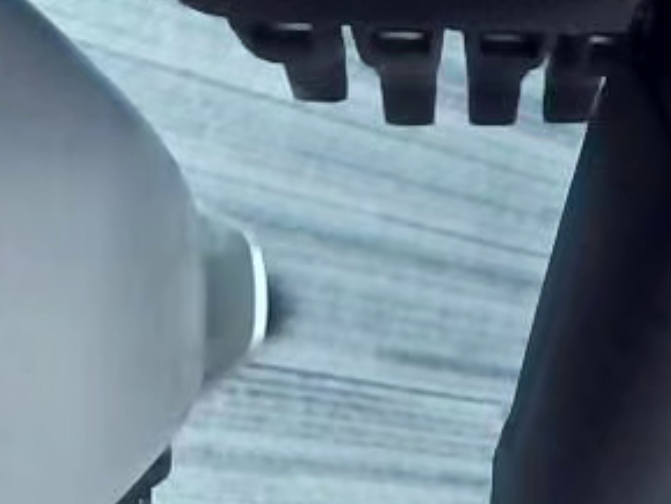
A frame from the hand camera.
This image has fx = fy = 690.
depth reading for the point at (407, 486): 50.1 cm
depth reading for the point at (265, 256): 50.7 cm
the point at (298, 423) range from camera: 49.6 cm
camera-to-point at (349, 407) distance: 50.2 cm
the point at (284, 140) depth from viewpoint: 51.7 cm
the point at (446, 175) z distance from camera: 53.2 cm
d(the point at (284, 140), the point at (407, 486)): 26.1 cm
